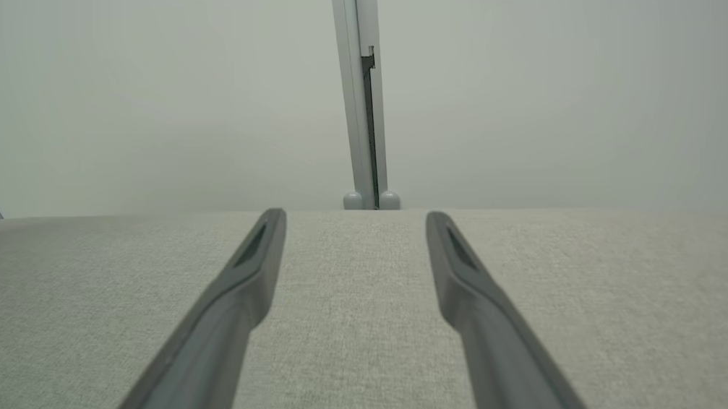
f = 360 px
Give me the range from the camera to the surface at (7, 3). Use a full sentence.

The surface at (7, 3) sits 59.6 cm from the camera.

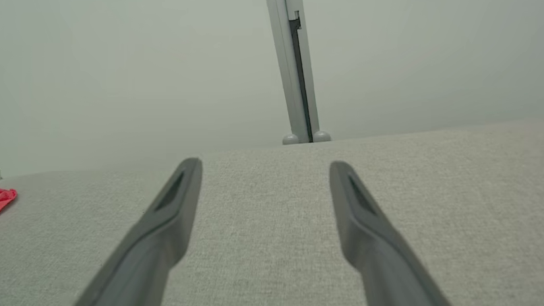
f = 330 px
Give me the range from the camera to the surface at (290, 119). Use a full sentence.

The surface at (290, 119) sits 71.6 cm from the camera.

